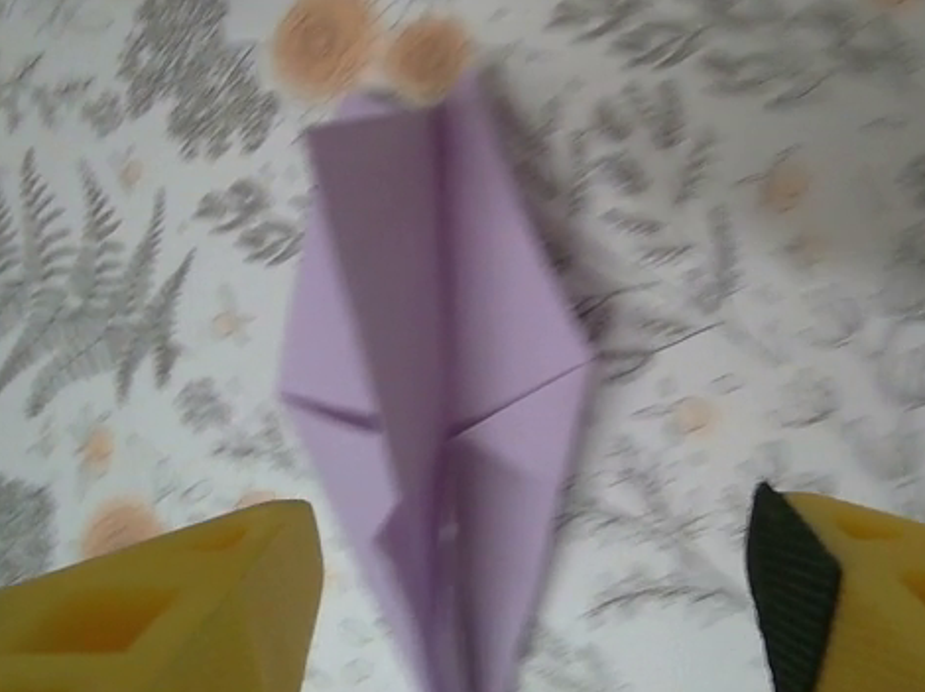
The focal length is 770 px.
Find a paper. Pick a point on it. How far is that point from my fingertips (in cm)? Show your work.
Where the fingertips would meet: pixel (541, 531), depth ≈ 9.3 cm
Paper: pixel (435, 362), depth ≈ 22.4 cm
Ahead = object depth - fingertip depth = 22.4 - 9.3 = 13.1 cm
Right of the fingertips ≈ -2.9 cm
Down from the fingertips ≈ 0.0 cm
Distance = √(ahead² + right² + down²) = √(13.1² + (-2.9)² + 0.0²) = 13.4 cm
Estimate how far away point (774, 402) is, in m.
0.204
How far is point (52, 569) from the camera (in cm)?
27.7
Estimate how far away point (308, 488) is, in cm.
24.7
